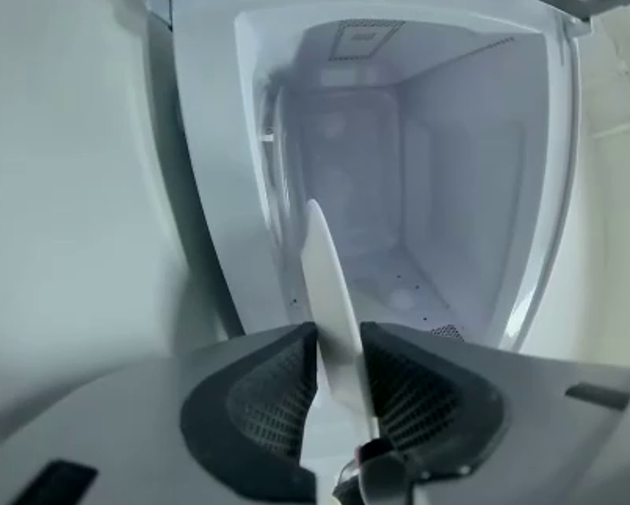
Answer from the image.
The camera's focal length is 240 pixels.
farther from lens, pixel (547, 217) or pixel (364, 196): pixel (364, 196)
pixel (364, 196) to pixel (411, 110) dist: 152 millimeters
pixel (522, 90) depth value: 100 millimeters
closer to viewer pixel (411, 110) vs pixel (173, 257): pixel (173, 257)
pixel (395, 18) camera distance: 79 millimeters
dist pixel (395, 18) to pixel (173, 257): 167 millimeters
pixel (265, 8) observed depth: 68 millimeters
